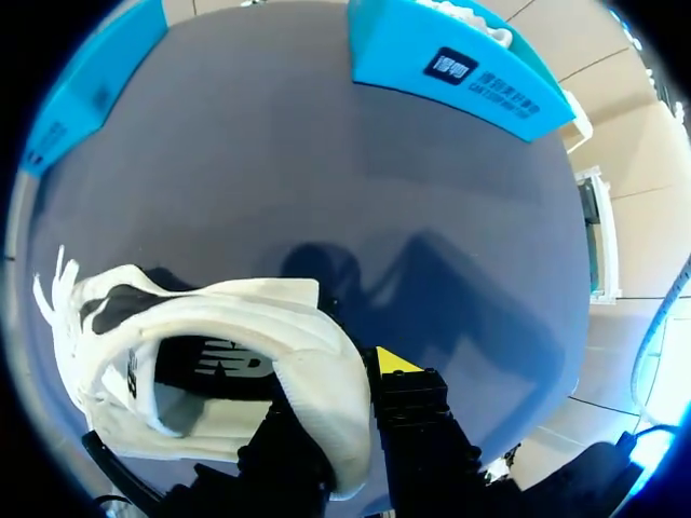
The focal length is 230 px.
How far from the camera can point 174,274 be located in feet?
0.53

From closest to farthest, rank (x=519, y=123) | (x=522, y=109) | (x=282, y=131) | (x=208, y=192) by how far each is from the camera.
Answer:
(x=208, y=192) → (x=282, y=131) → (x=522, y=109) → (x=519, y=123)

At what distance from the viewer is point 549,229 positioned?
313mm

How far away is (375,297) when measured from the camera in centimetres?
21.2

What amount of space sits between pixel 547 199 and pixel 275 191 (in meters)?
0.47

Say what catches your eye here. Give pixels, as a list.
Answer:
- insole [216,371]

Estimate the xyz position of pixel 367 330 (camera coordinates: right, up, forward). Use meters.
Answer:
(0.006, -0.062, 0.209)

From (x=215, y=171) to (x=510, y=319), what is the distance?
1.320 ft

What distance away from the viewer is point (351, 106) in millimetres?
216

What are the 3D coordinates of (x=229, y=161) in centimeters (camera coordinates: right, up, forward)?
(-12.9, 10.2, 17.9)

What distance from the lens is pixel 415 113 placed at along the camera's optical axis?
0.24 m

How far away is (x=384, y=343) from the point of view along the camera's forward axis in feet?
0.70

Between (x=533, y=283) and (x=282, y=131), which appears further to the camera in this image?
(x=533, y=283)

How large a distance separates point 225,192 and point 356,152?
13.7cm

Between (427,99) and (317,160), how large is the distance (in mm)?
193

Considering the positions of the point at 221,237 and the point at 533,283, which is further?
the point at 533,283

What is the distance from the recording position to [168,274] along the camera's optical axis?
158mm

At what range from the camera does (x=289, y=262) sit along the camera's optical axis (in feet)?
0.63
